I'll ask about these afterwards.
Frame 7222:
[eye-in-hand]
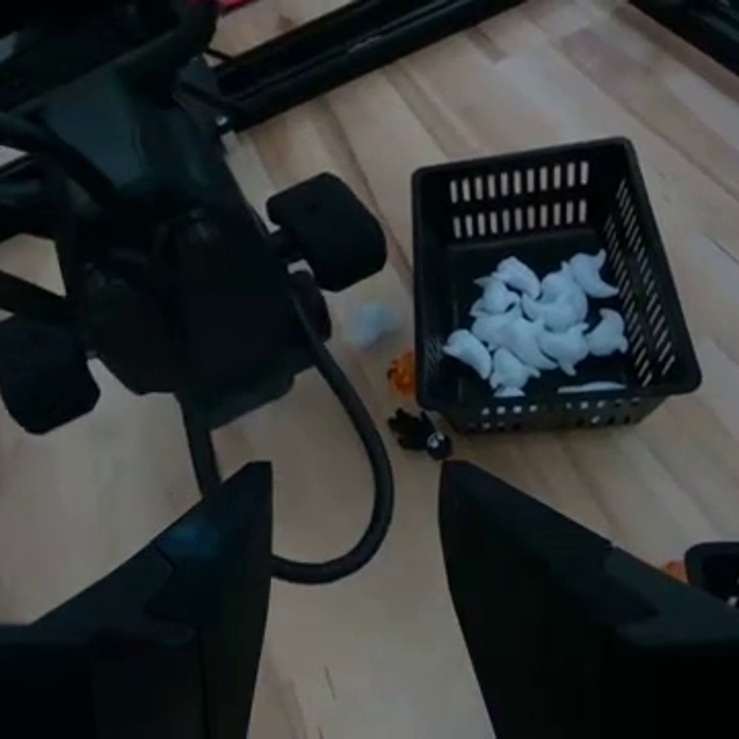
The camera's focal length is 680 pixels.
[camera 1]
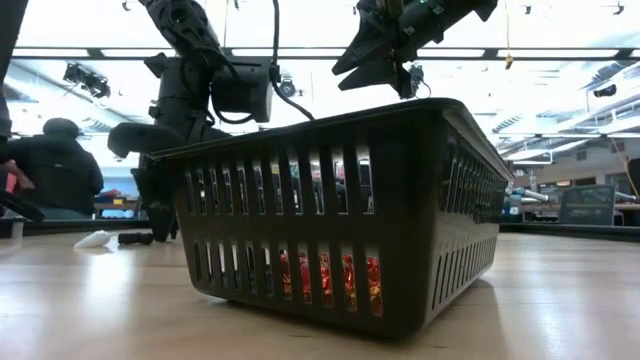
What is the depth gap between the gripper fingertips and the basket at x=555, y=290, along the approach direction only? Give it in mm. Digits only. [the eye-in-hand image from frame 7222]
251

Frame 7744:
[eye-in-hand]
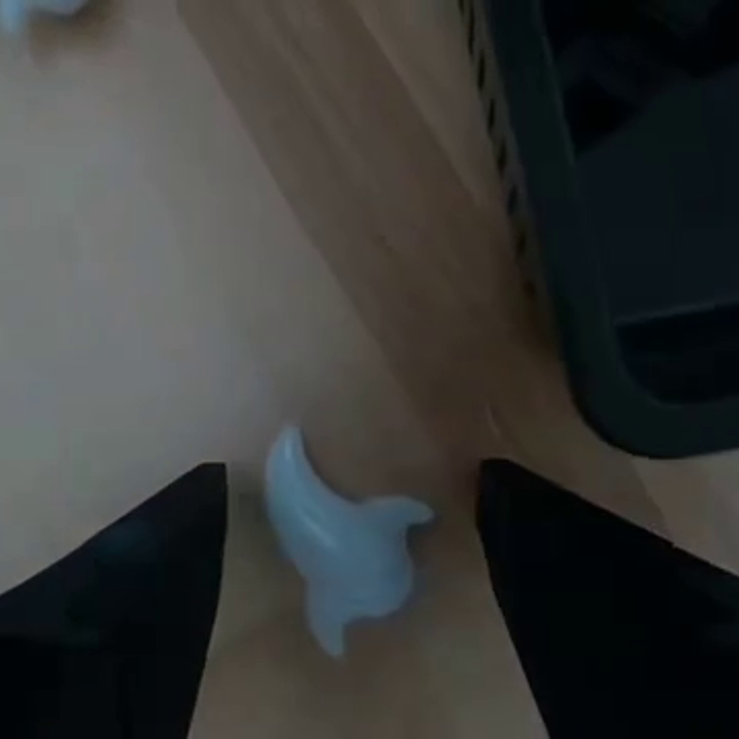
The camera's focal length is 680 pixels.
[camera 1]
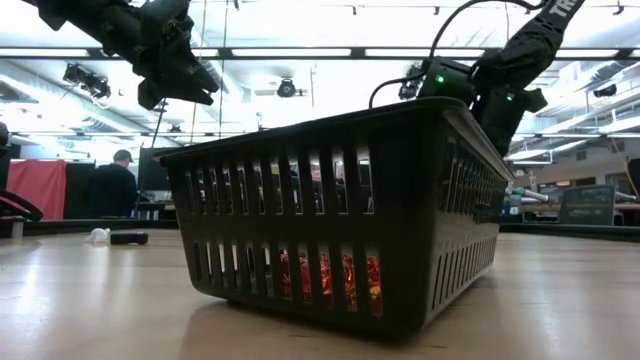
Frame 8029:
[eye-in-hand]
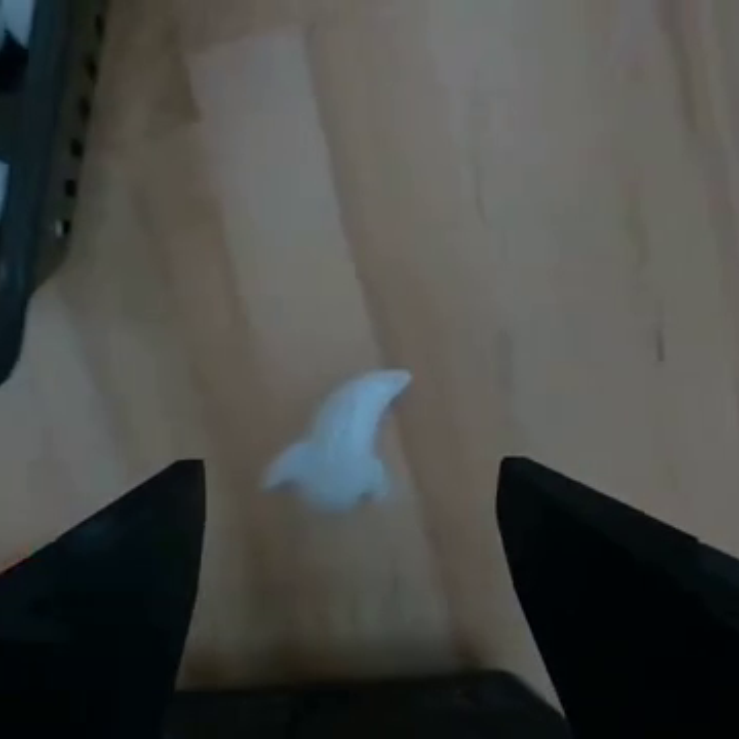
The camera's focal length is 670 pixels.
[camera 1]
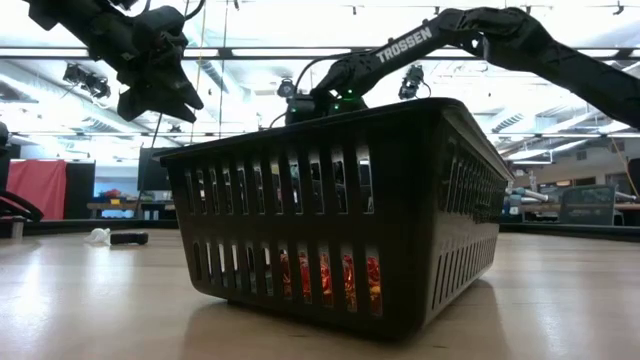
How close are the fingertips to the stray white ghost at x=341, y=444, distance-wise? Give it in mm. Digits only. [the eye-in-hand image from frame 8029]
30

